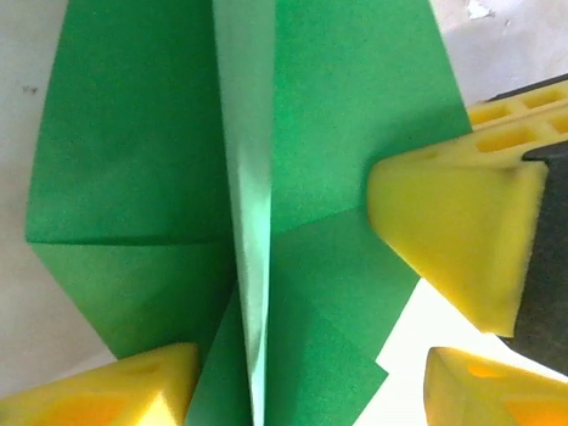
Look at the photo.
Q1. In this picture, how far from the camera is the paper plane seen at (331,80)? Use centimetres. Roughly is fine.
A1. 8

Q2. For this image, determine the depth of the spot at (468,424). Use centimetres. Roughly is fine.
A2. 7

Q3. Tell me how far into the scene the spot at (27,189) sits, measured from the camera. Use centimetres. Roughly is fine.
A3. 9

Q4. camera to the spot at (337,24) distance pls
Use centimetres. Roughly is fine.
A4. 8

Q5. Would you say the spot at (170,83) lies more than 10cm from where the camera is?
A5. No

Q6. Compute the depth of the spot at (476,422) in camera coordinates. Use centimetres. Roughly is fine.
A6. 7

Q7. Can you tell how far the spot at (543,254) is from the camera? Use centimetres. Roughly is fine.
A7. 7

